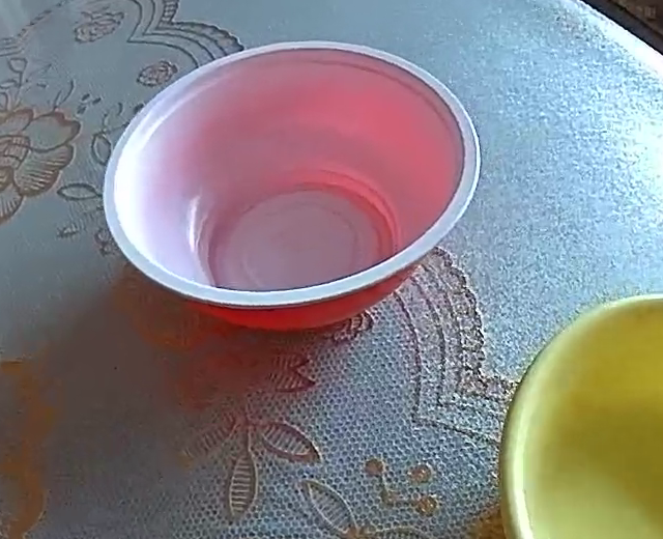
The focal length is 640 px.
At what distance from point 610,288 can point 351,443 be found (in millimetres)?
112

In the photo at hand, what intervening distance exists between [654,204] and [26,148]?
0.954ft

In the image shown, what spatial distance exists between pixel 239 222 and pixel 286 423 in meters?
0.084

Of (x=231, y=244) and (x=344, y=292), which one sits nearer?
(x=344, y=292)

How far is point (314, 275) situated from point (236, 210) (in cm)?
4.2

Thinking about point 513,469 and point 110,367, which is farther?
point 110,367

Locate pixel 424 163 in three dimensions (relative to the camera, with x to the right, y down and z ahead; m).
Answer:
(0.030, -0.036, 0.211)

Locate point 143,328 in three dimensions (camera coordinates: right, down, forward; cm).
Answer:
(-6.8, 1.9, 22.3)

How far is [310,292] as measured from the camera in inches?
6.37

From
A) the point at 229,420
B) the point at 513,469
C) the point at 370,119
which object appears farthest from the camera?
the point at 370,119

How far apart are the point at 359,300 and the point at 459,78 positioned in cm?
16.3

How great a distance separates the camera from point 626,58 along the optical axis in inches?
12.13

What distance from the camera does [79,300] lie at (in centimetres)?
23.2

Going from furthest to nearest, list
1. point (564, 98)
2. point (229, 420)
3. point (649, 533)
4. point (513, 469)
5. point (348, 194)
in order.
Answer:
point (564, 98)
point (348, 194)
point (229, 420)
point (649, 533)
point (513, 469)

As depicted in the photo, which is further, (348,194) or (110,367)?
(348,194)

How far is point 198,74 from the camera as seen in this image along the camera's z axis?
0.220 m

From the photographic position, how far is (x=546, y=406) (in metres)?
0.160

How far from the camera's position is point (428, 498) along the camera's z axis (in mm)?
180

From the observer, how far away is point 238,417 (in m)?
0.200

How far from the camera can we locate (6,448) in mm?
199

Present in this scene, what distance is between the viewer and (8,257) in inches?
9.82

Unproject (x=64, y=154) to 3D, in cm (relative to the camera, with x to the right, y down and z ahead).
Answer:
(-12.7, -5.9, 28.3)
